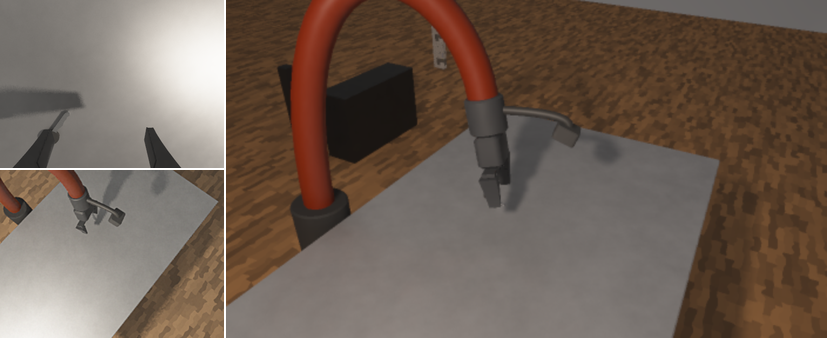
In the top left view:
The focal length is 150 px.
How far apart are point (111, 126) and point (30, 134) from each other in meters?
0.094

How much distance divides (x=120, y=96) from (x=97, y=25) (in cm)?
8.0

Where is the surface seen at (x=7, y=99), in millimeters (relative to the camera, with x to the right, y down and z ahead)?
(-107, 15, 151)

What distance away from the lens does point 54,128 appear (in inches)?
6.70

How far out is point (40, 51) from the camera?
5.49 inches

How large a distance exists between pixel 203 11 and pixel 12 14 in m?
0.180

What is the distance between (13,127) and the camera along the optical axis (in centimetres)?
16.4

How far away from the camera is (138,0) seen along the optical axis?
0.138 metres

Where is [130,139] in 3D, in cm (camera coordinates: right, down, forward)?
(2.4, 7.4, 20.0)

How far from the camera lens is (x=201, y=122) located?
21.0 centimetres

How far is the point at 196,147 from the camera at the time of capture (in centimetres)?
22.8

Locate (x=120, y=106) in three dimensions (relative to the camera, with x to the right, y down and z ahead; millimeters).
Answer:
(10, 27, 178)

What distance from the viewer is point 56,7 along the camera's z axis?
12.9cm

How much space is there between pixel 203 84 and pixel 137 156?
0.432ft

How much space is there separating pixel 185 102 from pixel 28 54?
0.187 m

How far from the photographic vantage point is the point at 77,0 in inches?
5.09

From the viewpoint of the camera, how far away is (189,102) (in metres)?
0.193
